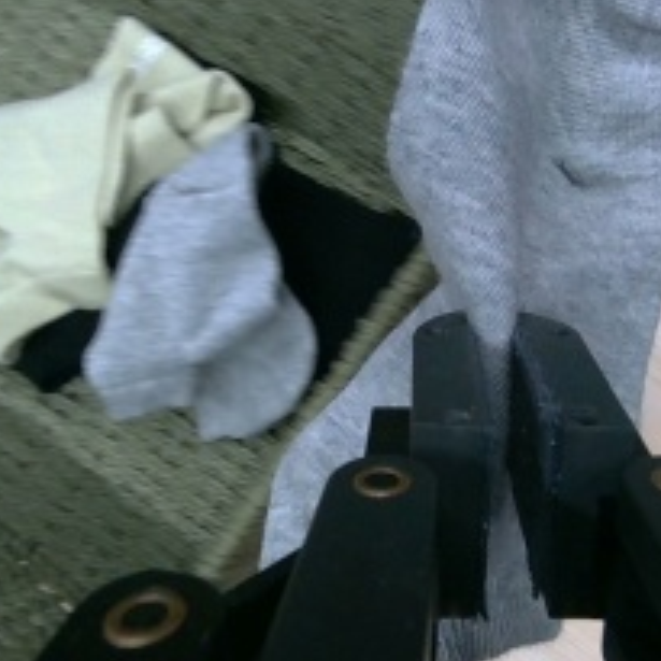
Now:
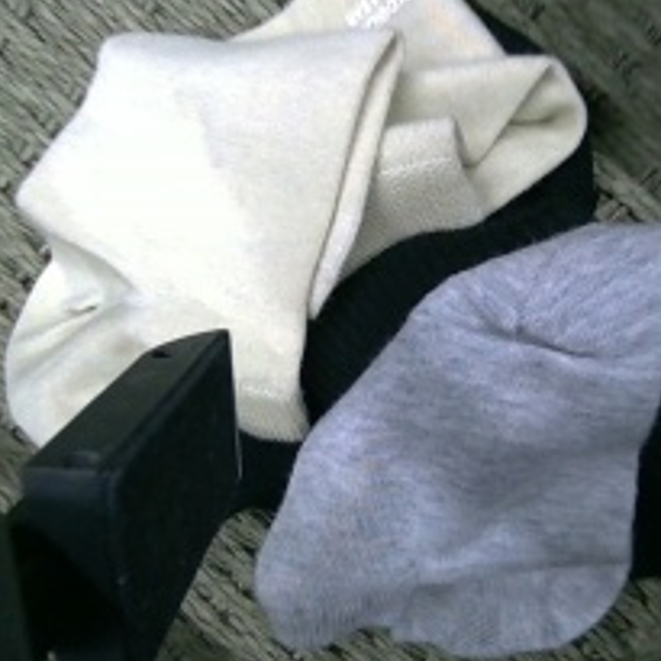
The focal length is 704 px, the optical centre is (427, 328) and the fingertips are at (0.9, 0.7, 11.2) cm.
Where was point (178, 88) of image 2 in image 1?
[24, 123]
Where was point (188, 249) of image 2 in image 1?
[35, 204]
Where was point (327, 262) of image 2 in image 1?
[105, 190]
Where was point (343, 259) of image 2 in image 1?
[116, 187]
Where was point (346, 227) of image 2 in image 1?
[115, 170]
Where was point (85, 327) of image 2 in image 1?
out of view
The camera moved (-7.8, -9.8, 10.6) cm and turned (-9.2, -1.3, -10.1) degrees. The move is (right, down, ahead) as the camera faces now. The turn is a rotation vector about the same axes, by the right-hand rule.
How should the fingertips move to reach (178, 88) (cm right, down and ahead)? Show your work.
In image 1: (24, 123)
Lens distortion: small
With the camera's turn undone = (24, 123) rotated by (9.2, 1.3, 10.1) degrees = (72, -75)
Disparity in y = -75 − 88 = -163 px
Pixels from centre = -75 − 328 = -403 px
Depth = (focal length × move down − pixels from centre × move ahead) / disparity = (704 × (-9.8) − (-403) × 10.6) / (-163) = (-6899.2 − (-4271.8)) / (-163) = -2627.4 / (-163) = 16.1 cm
Right of the camera = (x − centre x) × depth / focal length = (178 − 427) × 16.1 / 704 = -5.7 cm
Down from the camera = (y − centre y) × depth / focal length = (88 − 328) × 16.1 / 704 = -5.5 cm
From the fingertips = (right, down, depth) − fingertips = (-5.7, -5.5, 16.1) − (0.9, 0.7, 11.2) = (-6.6, -6.2, 4.9) cm
Between the fingers? no
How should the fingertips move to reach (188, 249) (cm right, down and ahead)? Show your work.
In image 1: (35, 204)
Lens distortion: small
With the camera's turn undone = (35, 204) rotated by (9.2, 1.3, 10.1) degrees = (75, 16)
Disparity in y = 16 − 249 = -233 px
Pixels from centre = 16 − 328 = -312 px
Depth = (focal length × move down − pixels from centre × move ahead) / disparity = (704 × (-9.8) − (-312) × 10.6) / (-233) = (-6899.2 − (-3307.2)) / (-233) = -3592 / (-233) = 15.4 cm
Right of the camera = (x − centre x) × depth / focal length = (188 − 427) × 15.4 / 704 = -5.2 cm
Down from the camera = (y − centre y) × depth / focal length = (249 − 328) × 15.4 / 704 = -1.7 cm
From the fingertips = (right, down, depth) − fingertips = (-5.2, -1.7, 15.4) − (0.9, 0.7, 11.2) = (-6.1, -2.4, 4.2) cm
Between the fingers? no
